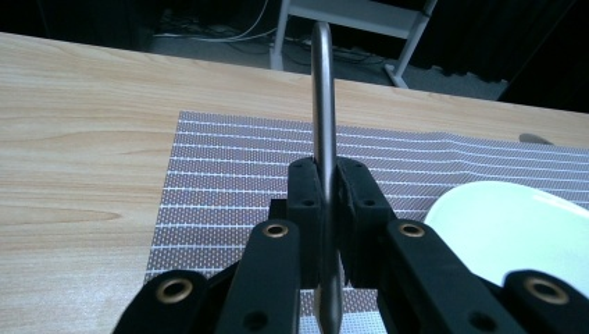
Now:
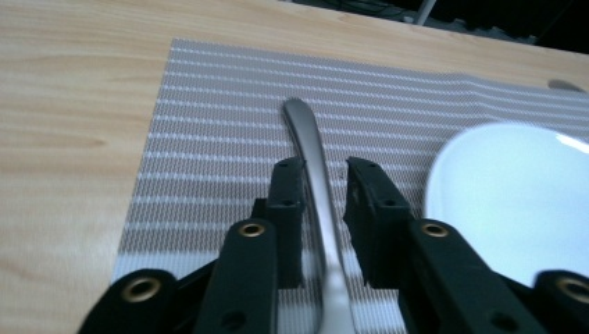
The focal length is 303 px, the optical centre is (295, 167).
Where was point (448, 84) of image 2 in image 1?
[430, 142]
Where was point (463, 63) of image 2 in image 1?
[442, 121]
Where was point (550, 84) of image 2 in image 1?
[521, 138]
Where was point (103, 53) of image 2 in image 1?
[117, 128]
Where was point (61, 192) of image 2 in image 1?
[80, 268]
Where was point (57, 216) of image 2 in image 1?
[77, 292]
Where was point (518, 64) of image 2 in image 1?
[491, 120]
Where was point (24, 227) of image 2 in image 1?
[45, 305]
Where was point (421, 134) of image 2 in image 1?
[410, 192]
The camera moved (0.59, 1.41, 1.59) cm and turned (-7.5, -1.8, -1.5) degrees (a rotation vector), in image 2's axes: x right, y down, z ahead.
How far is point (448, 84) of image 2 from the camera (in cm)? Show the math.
In image 1: (430, 142)
Lens distortion: small
Without the rotation = (430, 142) rotated by (7.5, 1.8, 1.5) degrees = (445, 105)
Shift in y = 105 - 84 = 21 px
Pixels from centre = 105 - 167 = -62 px
Depth = (focal length × move down - pixels from centre × move ahead) / shift = (303 × 1.41 - (-62) × 1.59) / 21 = (427.23 - (-98.58)) / 21 = 525.81 / 21 = 25.0 cm
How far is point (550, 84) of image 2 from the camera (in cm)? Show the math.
In image 1: (521, 138)
Lens distortion: small
Without the rotation = (521, 138) rotated by (7.5, 1.8, 1.5) degrees = (542, 102)
Shift in y = 102 - 84 = 18 px
Pixels from centre = 102 - 167 = -65 px
Depth = (focal length × move down - pixels from centre × move ahead) / shift = (303 × 1.41 - (-65) × 1.59) / 18 = (427.23 - (-103.35)) / 18 = 530.58 / 18 = 29.5 cm
